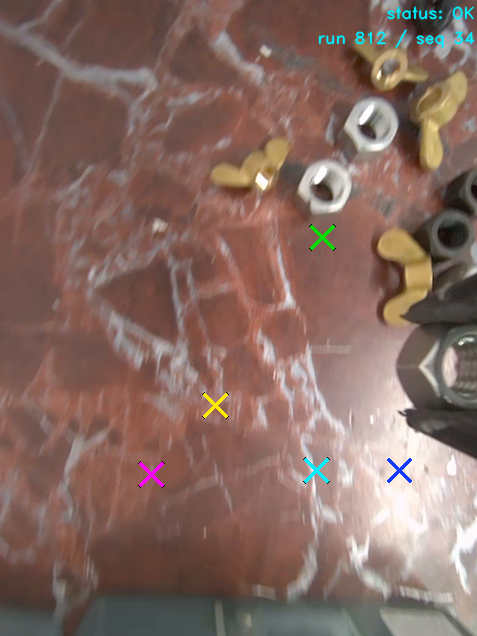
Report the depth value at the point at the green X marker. 191 millimeters
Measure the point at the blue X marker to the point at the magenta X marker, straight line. 132 millimeters
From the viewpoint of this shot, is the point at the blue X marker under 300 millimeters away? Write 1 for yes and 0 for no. 1
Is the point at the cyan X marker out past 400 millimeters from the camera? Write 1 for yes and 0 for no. 0
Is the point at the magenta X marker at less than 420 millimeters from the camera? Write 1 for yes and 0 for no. 1
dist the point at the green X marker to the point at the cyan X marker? 129 millimeters
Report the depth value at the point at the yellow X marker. 177 millimeters
